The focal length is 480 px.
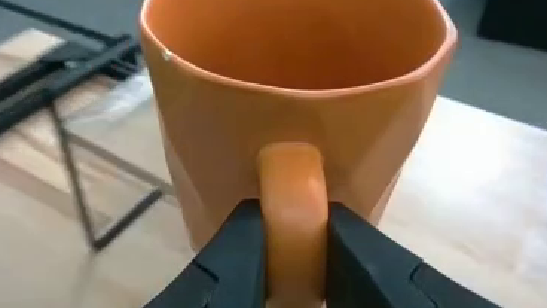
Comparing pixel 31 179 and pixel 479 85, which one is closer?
pixel 31 179

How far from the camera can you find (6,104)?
57.6 centimetres

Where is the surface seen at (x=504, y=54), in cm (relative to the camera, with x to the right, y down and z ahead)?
(109.5, -47.4, 230.1)

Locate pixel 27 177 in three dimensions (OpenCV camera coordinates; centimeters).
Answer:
(-26.3, 2.5, 50.4)

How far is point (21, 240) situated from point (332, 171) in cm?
42.3

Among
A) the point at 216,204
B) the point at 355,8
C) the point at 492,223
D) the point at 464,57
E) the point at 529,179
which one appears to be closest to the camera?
the point at 216,204

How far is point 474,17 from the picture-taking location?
2.584 meters

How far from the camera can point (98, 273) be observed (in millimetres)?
424

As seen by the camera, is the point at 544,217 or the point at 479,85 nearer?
the point at 544,217

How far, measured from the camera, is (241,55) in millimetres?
167

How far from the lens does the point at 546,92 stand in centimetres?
206.4

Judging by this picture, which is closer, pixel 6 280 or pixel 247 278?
pixel 247 278

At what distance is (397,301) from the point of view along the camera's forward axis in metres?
0.066

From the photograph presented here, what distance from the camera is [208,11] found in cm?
15.4

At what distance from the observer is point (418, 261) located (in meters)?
0.078

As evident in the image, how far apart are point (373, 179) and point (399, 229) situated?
176mm

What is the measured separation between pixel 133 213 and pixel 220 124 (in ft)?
1.286

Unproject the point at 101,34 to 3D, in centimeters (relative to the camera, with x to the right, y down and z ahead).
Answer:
(-88.5, -61.2, 242.9)

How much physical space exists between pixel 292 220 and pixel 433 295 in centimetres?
3.3

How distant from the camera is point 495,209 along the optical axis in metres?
0.307

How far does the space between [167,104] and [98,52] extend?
0.575 m

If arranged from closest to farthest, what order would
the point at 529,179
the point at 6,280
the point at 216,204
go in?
the point at 216,204, the point at 529,179, the point at 6,280

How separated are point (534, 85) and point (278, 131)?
2.307 metres
